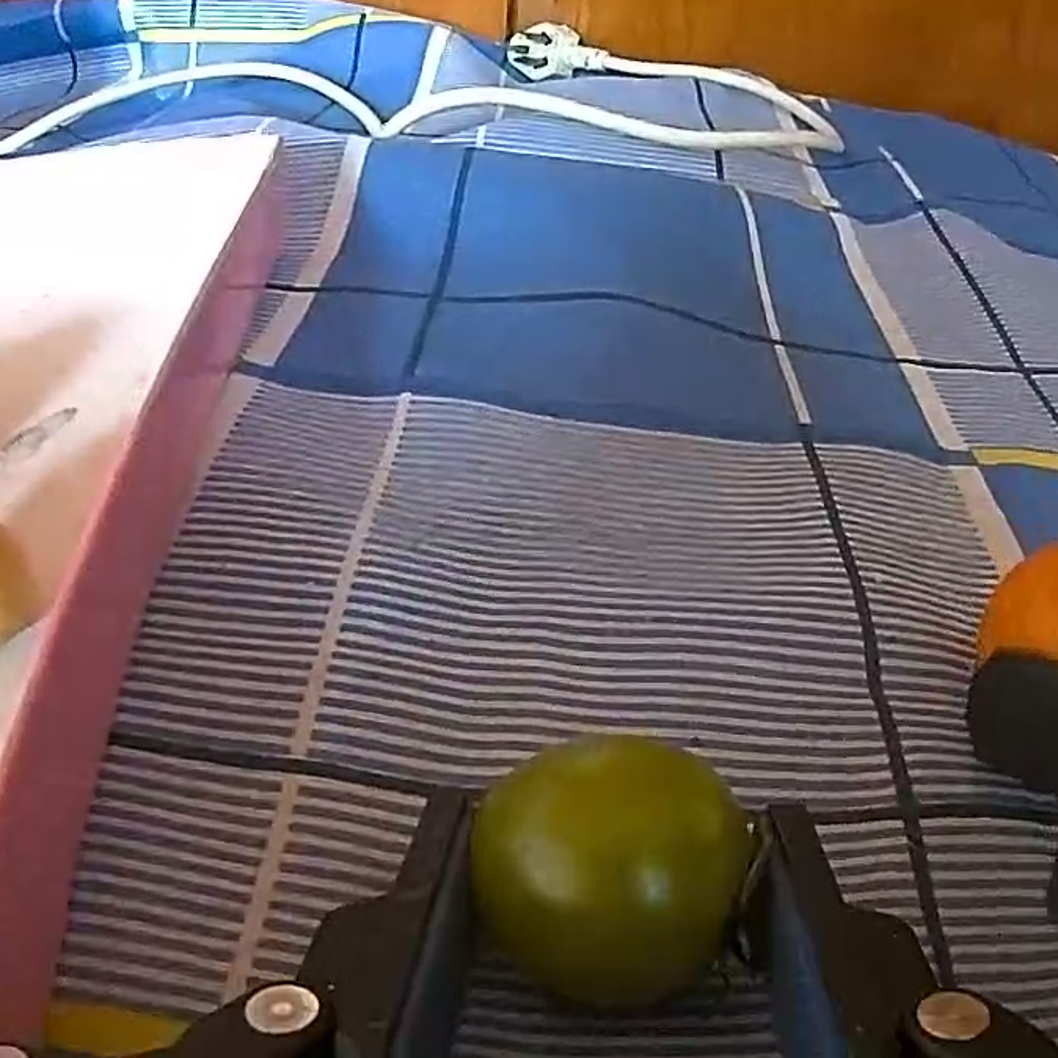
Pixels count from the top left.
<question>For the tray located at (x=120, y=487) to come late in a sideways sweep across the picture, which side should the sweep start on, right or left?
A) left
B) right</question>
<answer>B) right</answer>
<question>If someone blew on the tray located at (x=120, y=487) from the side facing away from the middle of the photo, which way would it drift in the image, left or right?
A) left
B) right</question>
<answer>B) right</answer>
